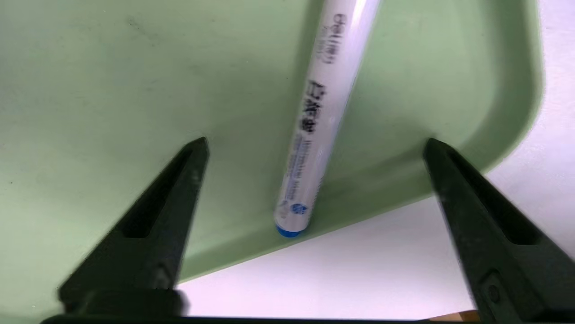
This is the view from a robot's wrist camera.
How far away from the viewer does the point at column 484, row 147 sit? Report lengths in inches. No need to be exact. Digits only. 4
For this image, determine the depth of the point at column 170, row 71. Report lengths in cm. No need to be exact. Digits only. 11
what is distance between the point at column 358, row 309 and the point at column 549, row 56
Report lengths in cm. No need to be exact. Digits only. 18
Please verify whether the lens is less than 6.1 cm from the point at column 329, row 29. no
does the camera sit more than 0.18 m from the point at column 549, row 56 no
